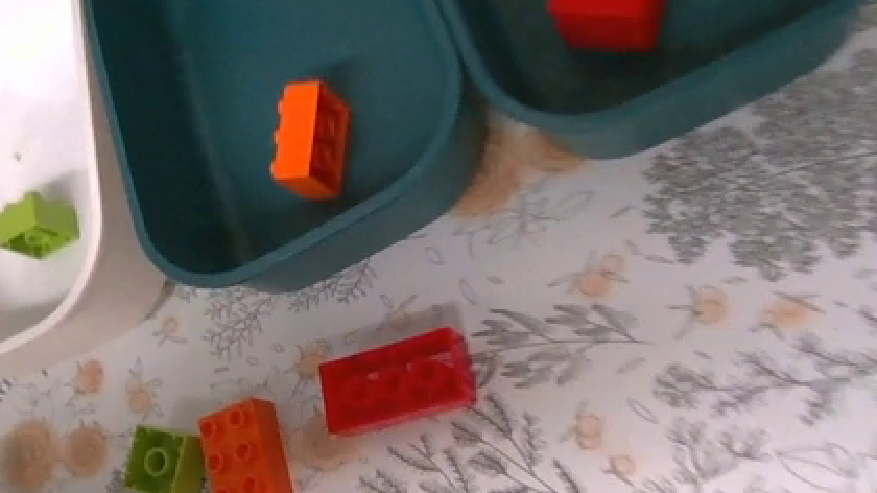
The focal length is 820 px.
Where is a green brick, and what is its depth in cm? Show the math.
Position in the image: (163, 471)
Edge pixels: (127, 457), (203, 472)
Apparent span = √((203 - 127)² + (472 - 457)²) = 77 px
Actual span ≈ 3.8 cm
Distance = focal length · actual span / apparent span = 820 · 3.8 / 77 = 40.5 cm
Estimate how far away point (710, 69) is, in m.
0.282
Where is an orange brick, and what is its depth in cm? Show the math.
Position in the image: (241, 435)
Edge pixels: (206, 465), (282, 448)
Apparent span = √((282 - 206)² + (465 - 448)²) = 78 px
Actual span ≈ 3.6 cm
Distance = focal length · actual span / apparent span = 820 · 3.6 / 78 = 37.8 cm
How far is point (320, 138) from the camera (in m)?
0.393
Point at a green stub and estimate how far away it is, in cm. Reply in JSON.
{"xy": [32, 226], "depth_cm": 44.0}
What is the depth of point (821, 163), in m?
0.321
